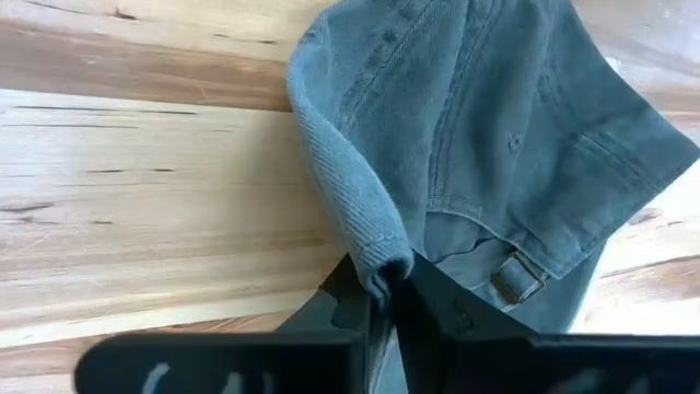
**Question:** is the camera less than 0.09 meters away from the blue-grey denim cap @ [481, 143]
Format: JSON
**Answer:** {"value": false}

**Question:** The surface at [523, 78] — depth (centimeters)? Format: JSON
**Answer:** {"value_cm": 15.7}

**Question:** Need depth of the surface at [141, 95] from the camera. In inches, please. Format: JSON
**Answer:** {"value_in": 4.5}

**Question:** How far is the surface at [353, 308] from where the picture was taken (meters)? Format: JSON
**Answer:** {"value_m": 0.065}

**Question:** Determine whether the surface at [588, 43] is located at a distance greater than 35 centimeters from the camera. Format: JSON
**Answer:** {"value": false}

